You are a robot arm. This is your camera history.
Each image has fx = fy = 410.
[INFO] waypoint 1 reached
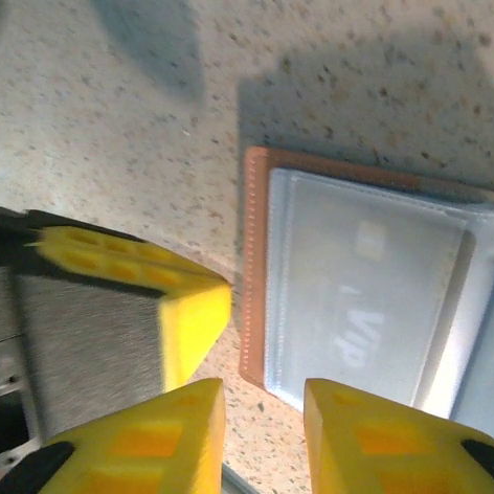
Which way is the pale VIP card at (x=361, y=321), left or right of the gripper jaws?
Pretty sure it's right.

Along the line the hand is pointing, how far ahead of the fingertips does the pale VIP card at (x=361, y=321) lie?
0.036 m.

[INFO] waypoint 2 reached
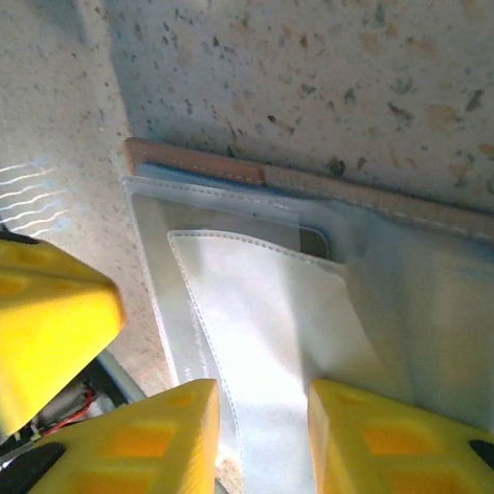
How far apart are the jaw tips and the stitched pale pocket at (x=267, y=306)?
approx 0.022 m

